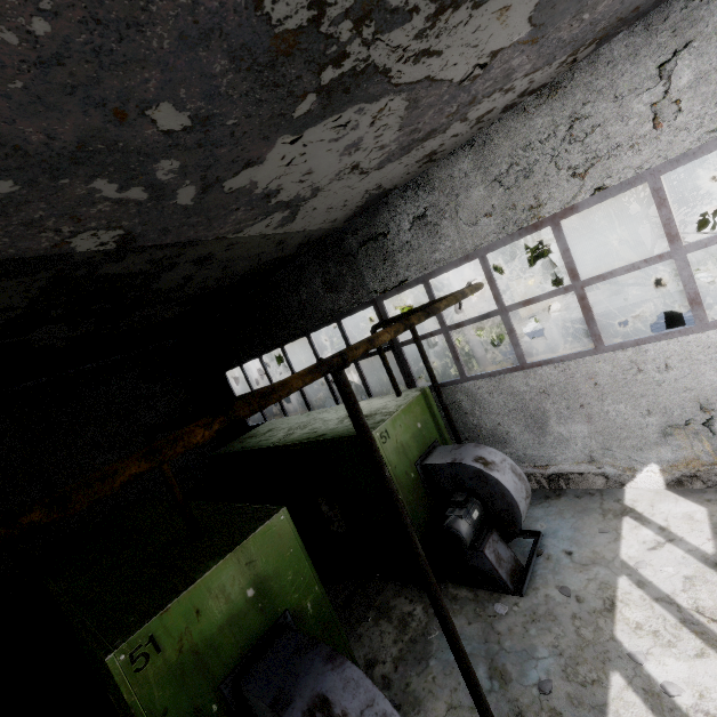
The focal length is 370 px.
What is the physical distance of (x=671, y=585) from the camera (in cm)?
479

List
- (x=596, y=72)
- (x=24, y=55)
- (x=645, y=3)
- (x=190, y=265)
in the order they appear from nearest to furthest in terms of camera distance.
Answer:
(x=24, y=55) → (x=645, y=3) → (x=596, y=72) → (x=190, y=265)

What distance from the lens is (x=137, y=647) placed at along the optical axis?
3188 mm

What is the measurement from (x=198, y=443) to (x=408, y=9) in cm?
369

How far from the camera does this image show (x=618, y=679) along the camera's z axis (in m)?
4.06

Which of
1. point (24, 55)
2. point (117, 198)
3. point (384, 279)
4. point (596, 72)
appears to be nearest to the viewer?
point (24, 55)

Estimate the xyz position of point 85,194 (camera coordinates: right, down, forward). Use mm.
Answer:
(-2655, -1592, 3526)

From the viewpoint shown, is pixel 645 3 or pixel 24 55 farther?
pixel 645 3

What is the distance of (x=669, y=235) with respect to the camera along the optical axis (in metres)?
5.32

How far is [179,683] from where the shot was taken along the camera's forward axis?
3.35m

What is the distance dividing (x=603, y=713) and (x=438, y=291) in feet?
121

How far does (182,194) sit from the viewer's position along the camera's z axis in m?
4.25

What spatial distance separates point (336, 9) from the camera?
268 centimetres

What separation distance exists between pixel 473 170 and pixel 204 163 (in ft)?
15.5

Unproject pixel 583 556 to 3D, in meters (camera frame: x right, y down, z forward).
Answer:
(3.52, 3.09, 5.74)

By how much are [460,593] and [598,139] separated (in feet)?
24.1

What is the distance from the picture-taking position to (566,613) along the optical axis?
4.99 metres

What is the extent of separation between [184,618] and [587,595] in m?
5.18

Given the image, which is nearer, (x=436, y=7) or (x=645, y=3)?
(x=436, y=7)

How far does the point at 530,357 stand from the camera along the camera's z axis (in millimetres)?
17641

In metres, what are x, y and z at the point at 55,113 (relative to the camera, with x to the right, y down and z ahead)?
(-2.13, -1.72, 2.54)

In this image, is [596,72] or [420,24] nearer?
[420,24]

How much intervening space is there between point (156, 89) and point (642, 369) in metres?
7.31
